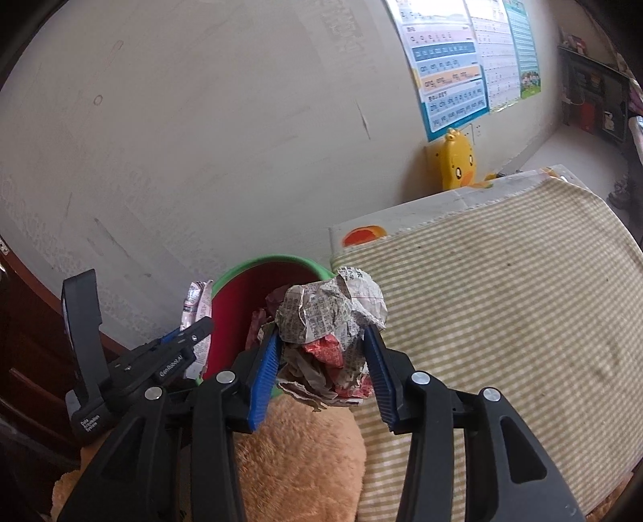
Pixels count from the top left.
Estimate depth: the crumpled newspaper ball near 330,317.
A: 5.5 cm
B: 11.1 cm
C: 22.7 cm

B

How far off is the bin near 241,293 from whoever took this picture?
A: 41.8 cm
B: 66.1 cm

A

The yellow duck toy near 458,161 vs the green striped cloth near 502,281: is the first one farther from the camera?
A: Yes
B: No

A

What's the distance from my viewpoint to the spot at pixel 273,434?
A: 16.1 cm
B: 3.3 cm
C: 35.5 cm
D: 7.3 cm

A

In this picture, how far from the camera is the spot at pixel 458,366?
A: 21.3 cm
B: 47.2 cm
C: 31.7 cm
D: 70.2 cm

A

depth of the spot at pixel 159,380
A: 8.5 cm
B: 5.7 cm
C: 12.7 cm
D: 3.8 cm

C

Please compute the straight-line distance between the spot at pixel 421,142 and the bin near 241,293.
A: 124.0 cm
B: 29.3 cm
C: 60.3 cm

C

